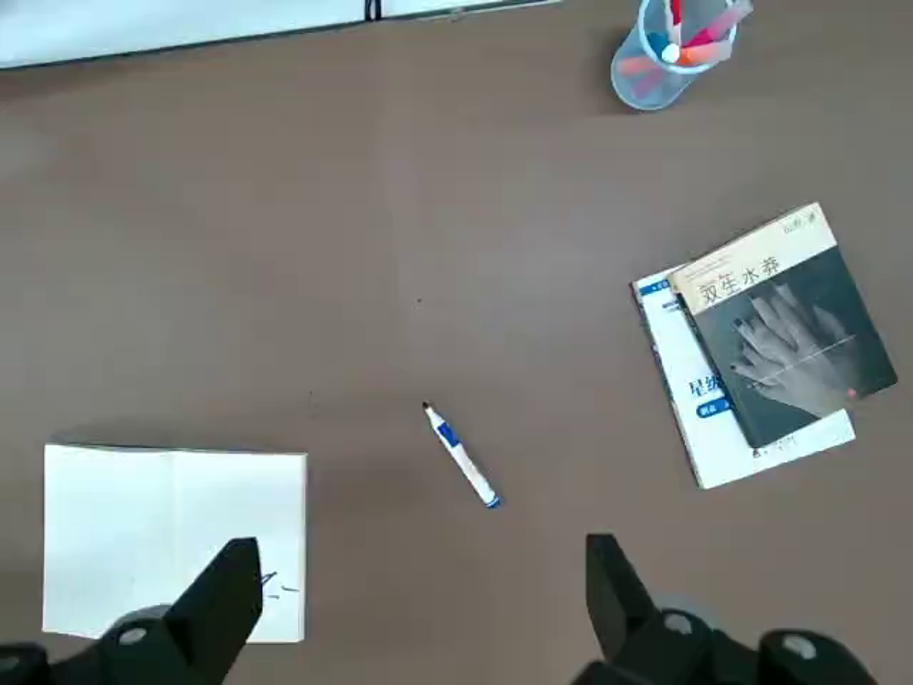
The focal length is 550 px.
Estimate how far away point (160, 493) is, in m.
0.597
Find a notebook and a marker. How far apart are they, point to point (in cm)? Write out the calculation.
Notebook: at (176, 540), depth: about 60.0 cm
Marker: at (460, 457), depth: about 59.8 cm
Offset across the image: about 32.4 cm
Depth offset = 60.0 - 59.8 = 0.2 cm
Distance = sqrt(offset across the image^2 + depth offset^2) = sqrt(32.4^2 + 0.2^2) = 32.4 cm
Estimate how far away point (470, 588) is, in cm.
61.1
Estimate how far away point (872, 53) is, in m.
0.592
